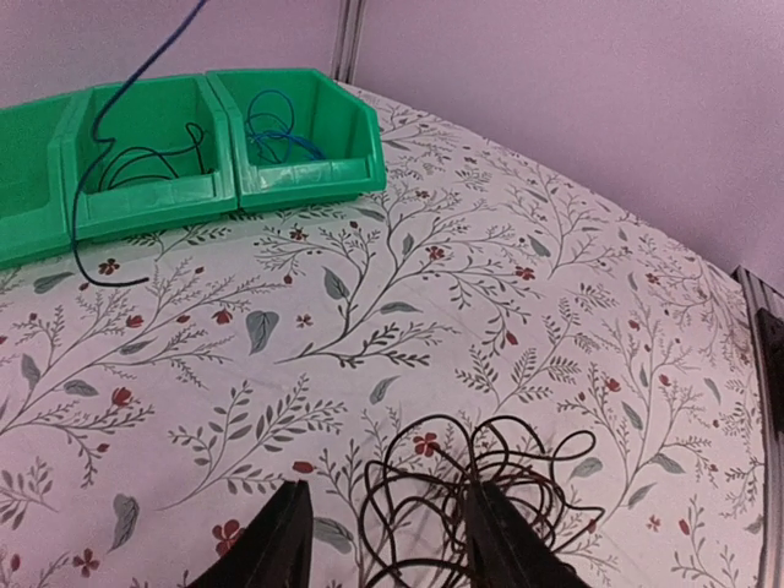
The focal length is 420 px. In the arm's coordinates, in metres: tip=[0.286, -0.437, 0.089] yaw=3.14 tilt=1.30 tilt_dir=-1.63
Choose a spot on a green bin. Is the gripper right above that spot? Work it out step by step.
Green bin: pixel (333, 119)
Spot straight below the gripper: (348, 563)
Gap right in the image ≈ -0.048 m
Gap up in the image ≈ 0.347 m
Image right, in the arm's axes = (cos(yaw), sin(yaw)) = (cos(3.14), sin(3.14)) = (-1.000, 0.002)
Image up, in the arm's axes = (-sin(yaw), cos(yaw)) = (-0.002, -1.000)
Move = gap right * image right + gap up * image up = -0.048 * (-1.000, 0.002) + 0.347 * (-0.002, -1.000) = (0.047, -0.347) m
New position = tip + move = (0.286, -0.437) + (0.047, -0.347) = (0.333, -0.784) m
Length of the move = sqrt(0.047^2 + (-0.347)^2) = 0.350 m
Lined up (within 0.02 m)? 0.350 >= 0.02, so no
